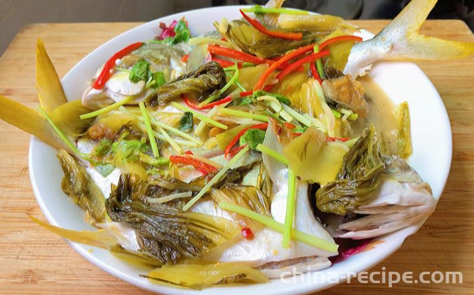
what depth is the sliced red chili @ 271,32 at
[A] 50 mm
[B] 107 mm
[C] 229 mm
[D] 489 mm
D
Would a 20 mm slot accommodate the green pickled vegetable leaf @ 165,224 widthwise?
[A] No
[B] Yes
A
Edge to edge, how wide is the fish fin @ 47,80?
20 mm
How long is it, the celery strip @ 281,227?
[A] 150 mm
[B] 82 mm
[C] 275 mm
B
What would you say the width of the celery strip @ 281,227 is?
5 mm
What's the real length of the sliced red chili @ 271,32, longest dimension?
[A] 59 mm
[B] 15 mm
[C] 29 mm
A
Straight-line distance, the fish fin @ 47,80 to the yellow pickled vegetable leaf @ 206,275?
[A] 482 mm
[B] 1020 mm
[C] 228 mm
C
